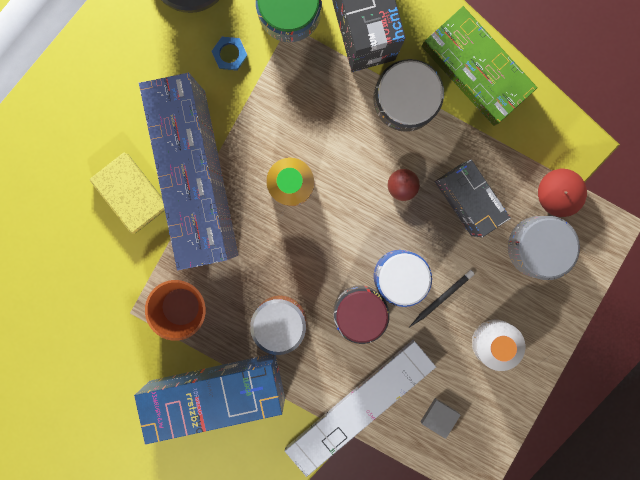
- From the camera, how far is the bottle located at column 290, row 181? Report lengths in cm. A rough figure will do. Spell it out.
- two hundred twenty-three centimetres
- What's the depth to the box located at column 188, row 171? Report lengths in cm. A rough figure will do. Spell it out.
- two hundred ten centimetres
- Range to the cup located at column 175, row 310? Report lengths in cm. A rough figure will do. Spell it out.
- two hundred thirty-nine centimetres
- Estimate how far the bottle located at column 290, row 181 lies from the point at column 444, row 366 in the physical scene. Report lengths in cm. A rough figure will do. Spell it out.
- thirty-four centimetres
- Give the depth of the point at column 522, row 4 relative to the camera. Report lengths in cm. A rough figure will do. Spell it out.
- three hundred twenty centimetres
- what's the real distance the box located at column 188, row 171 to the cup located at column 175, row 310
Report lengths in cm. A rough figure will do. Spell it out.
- thirty-four centimetres
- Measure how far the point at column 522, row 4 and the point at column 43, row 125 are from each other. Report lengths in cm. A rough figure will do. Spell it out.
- one hundred eight centimetres
